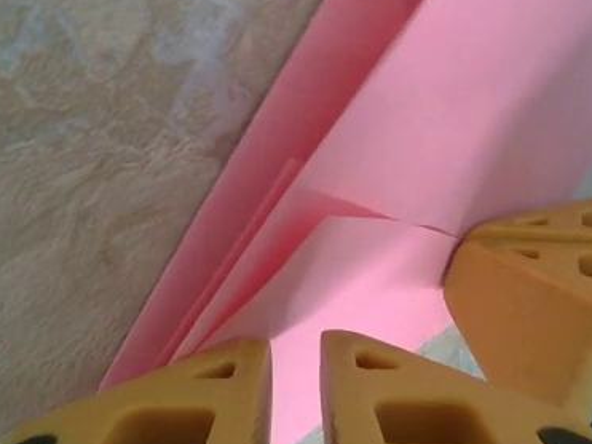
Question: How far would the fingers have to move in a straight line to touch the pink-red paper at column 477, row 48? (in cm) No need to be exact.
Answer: 6

